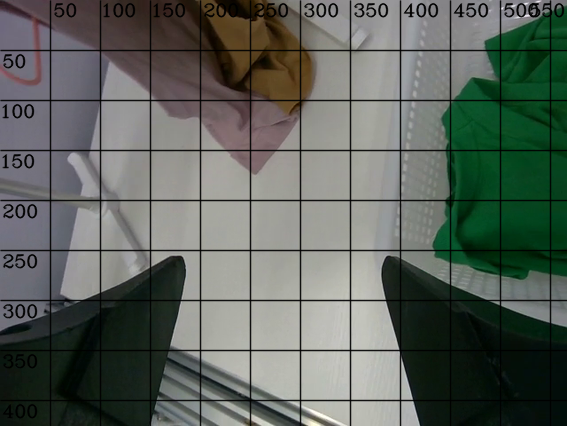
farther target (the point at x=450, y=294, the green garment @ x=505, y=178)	The green garment @ x=505, y=178
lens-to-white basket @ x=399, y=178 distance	0.320 meters
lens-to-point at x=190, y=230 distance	0.593 meters
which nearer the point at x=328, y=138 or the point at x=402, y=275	The point at x=402, y=275
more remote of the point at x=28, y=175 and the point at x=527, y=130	The point at x=28, y=175
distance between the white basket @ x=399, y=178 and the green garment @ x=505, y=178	0.095 meters
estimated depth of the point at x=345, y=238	0.448 meters
